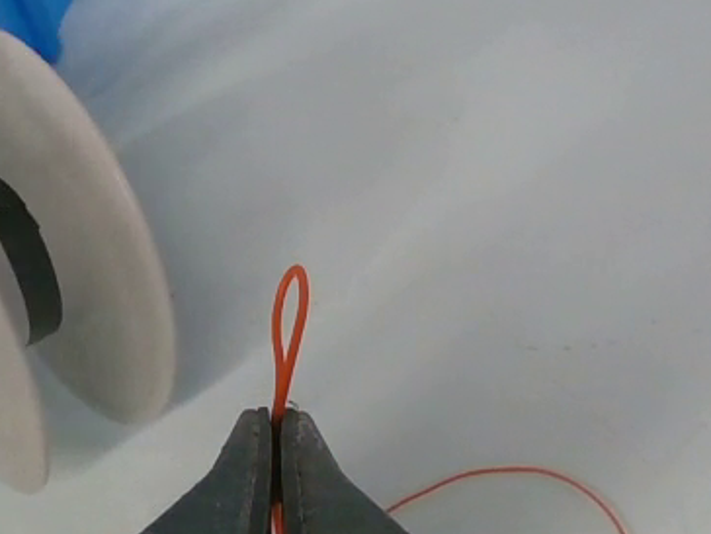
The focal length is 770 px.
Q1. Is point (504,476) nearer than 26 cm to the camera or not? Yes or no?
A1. No.

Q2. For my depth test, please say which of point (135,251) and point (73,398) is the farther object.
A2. Point (73,398).

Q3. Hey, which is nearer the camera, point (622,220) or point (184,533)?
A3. Point (184,533).

